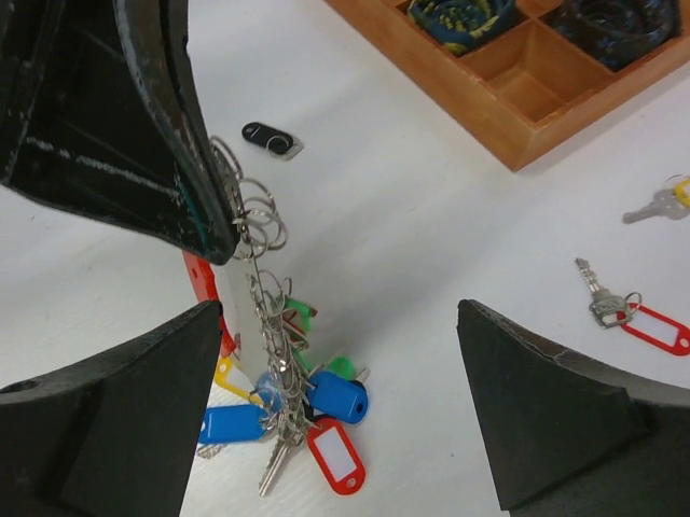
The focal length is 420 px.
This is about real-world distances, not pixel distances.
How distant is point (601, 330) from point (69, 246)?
15.39 inches

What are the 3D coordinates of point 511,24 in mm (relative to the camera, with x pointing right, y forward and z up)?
(136, 339, 192)

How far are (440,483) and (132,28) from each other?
0.26 m

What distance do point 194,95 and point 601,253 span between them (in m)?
0.29

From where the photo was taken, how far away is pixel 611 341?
275 mm

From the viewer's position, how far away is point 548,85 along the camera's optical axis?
366 millimetres

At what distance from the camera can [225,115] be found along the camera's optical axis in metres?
0.37

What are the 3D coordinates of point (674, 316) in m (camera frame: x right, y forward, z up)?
(0.222, 0.281, -0.038)

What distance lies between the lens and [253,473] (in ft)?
0.82

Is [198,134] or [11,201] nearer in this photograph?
[198,134]

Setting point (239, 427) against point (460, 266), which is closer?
point (239, 427)

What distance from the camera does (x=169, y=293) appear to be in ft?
0.99

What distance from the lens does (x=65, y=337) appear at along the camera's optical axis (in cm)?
29.1

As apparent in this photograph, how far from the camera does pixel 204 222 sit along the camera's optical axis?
0.16 metres

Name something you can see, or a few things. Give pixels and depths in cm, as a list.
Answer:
- red tag (639, 316): 28.1 cm
- small black cylinder (271, 139): 34.9 cm
- yellow tag (684, 193): 31.8 cm

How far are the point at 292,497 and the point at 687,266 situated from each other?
30.9 cm

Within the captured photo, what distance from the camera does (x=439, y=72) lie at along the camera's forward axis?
34.3 centimetres
